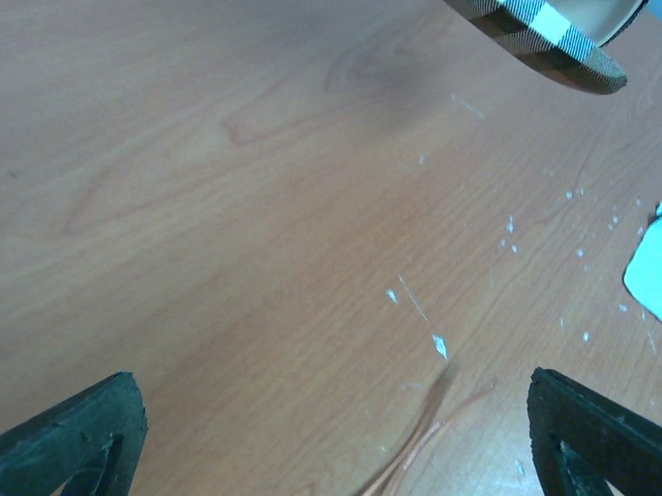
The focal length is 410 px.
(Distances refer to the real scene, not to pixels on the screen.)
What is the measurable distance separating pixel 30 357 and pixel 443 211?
0.793ft

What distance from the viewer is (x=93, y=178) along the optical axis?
214mm

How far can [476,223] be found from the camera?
28.0cm

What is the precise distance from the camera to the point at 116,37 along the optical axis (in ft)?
0.874

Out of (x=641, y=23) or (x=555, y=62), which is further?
(x=641, y=23)

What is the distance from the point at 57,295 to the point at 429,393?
187 millimetres

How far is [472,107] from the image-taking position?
1.133 feet

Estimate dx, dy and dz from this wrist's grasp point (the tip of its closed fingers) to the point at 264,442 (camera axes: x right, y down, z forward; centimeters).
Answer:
(-2.9, 5.1, 8.3)

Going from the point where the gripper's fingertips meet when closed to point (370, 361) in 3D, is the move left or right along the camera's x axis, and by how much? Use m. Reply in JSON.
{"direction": "right", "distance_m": 0.021}

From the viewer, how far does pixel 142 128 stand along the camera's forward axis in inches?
9.37

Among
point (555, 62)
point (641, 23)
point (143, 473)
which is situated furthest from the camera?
point (641, 23)

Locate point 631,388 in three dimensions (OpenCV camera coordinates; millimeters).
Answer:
(190, 87, 250)

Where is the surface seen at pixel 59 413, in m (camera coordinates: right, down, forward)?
(-0.047, 0.029, 0.070)

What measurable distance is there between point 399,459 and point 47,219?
0.677 ft

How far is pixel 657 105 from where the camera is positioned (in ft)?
1.486

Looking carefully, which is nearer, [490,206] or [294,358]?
[294,358]

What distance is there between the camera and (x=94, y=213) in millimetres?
205

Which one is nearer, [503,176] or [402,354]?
[402,354]

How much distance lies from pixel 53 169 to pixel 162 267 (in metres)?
0.080

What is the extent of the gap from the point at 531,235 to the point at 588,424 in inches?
9.61

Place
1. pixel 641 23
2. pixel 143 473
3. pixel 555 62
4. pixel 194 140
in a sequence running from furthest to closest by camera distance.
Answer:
1. pixel 641 23
2. pixel 194 140
3. pixel 555 62
4. pixel 143 473

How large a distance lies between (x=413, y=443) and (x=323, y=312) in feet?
0.255

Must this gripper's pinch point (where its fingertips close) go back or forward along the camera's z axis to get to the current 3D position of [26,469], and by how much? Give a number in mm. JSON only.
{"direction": "back", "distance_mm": 34}

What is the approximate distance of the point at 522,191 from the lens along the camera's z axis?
31.2 cm

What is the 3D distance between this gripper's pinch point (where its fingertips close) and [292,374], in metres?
0.105

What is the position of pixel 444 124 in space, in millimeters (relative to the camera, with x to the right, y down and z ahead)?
(94, -100, 323)

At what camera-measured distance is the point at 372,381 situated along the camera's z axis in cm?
20.5
